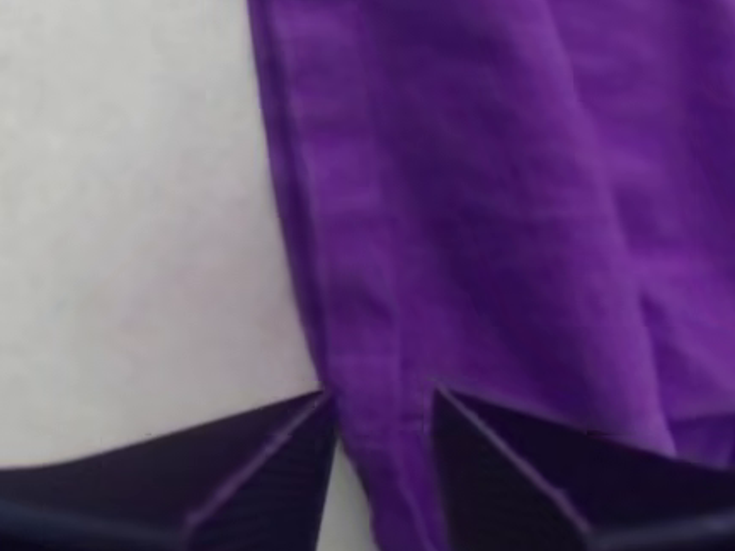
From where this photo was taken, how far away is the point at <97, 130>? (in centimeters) 11.9 cm
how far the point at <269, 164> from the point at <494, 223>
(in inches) 2.0 in
